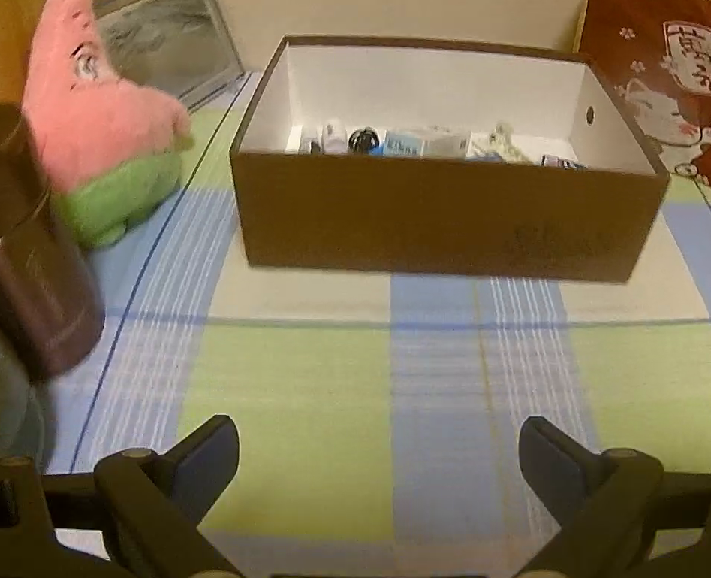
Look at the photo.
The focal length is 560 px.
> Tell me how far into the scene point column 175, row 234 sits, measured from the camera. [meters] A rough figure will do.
0.52
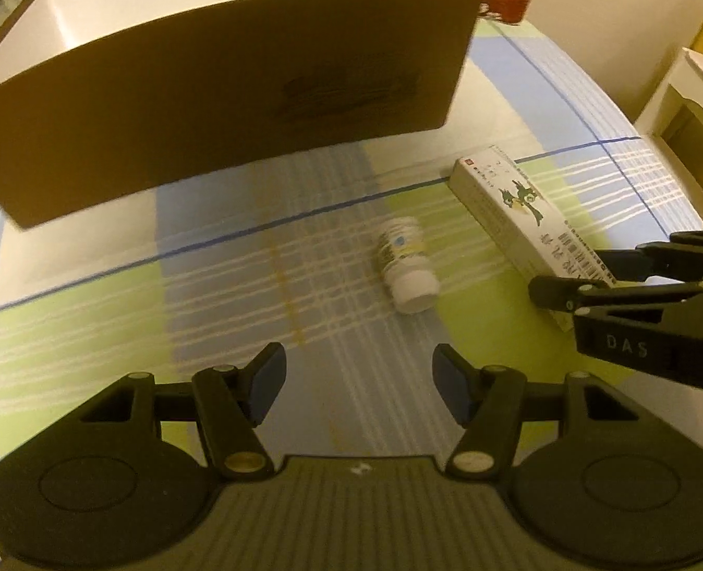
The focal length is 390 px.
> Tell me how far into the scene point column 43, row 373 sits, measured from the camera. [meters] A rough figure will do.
0.18
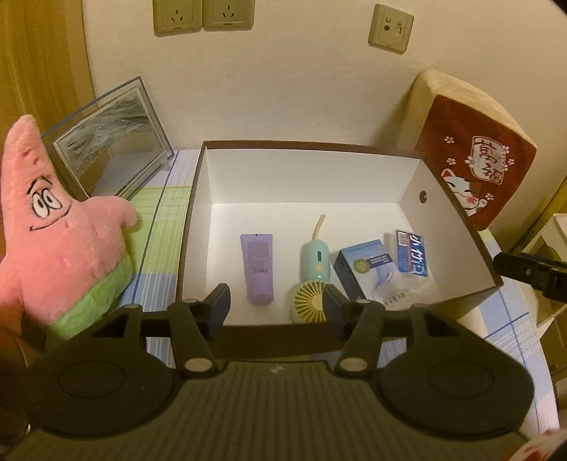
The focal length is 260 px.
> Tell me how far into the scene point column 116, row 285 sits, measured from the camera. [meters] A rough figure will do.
0.25
